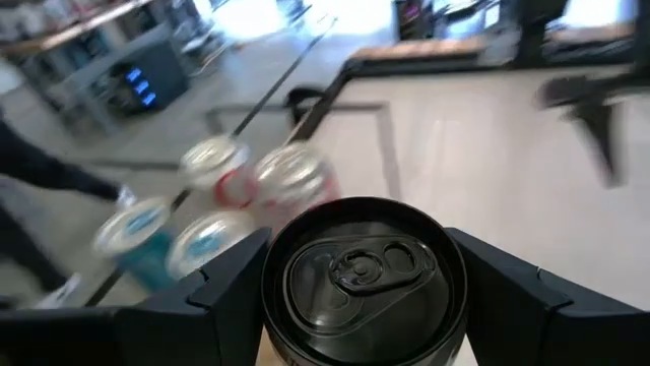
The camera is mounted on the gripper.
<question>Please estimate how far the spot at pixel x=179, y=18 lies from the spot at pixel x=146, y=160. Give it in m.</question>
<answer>2.0 m</answer>
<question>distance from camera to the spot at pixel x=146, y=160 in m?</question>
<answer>2.4 m</answer>
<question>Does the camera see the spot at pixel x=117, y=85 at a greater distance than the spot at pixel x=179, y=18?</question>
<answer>nope</answer>
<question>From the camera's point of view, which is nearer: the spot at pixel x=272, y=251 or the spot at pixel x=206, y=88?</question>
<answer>the spot at pixel x=272, y=251</answer>
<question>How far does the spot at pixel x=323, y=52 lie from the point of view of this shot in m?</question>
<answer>3.1 m</answer>
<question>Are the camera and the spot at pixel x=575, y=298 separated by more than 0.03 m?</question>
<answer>yep</answer>
